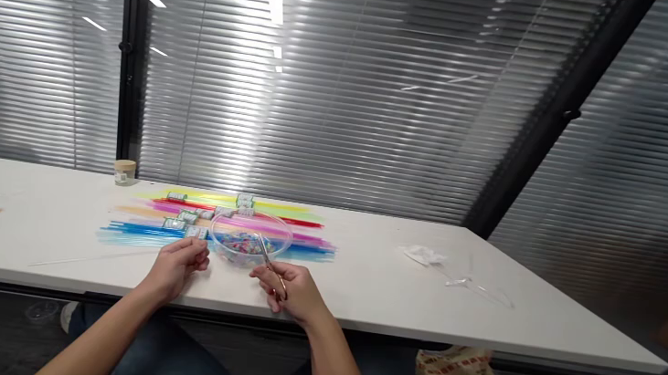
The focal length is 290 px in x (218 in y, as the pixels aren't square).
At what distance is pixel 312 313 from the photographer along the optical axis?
1.178ft

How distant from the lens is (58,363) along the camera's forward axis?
0.229m

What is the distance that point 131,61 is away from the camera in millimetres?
617

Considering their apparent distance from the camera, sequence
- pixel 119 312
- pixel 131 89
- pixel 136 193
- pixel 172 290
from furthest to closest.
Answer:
pixel 131 89 > pixel 136 193 > pixel 172 290 > pixel 119 312

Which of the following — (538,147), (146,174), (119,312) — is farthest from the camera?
(538,147)

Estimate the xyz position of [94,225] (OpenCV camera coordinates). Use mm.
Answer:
(-435, 96, 438)

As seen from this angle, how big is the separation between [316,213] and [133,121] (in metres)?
0.625

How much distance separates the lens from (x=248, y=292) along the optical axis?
1.333ft

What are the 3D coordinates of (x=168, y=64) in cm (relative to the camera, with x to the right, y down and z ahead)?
(-45.6, -46.5, 70.7)

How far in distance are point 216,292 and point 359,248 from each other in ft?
1.084

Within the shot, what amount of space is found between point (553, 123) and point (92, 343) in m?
1.151

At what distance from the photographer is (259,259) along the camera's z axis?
0.454 metres

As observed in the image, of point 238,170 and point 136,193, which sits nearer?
point 136,193

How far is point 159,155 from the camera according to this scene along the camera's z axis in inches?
31.94

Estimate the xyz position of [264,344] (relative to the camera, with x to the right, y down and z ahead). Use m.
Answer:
(-0.259, 0.786, 1.075)

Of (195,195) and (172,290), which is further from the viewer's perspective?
(195,195)

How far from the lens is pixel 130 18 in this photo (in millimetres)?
567

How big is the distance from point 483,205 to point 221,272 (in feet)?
2.970

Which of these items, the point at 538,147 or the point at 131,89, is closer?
the point at 131,89

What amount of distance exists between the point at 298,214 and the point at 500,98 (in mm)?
686

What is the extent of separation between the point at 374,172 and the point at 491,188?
14.60 inches

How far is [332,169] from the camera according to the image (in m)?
0.924

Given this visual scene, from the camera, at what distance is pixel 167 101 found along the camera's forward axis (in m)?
0.747
